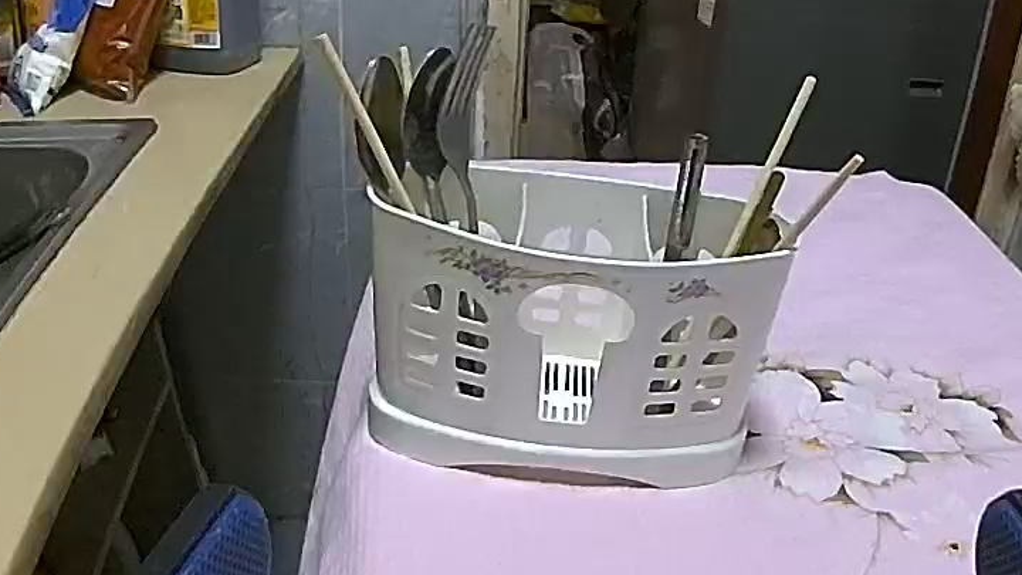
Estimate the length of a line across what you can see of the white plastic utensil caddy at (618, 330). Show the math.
True size ≈ 17.6 cm
Edges: (373, 303), (765, 347)
Apparent size = sqrt((765 - 373)^2 + (347 - 303)^2) = 394 px
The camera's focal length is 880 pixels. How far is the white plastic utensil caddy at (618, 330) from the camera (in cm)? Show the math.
Distance from the camera = focal length * true size / apparent size = 880 * 17.6 / 394 = 39.3 cm
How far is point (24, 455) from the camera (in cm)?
35.3
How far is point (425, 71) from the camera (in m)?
0.370
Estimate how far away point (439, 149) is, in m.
0.381
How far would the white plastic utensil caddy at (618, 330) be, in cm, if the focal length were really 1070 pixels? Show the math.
Distance from the camera = focal length * true size / apparent size = 1070 * 17.6 / 394 = 47.8 cm
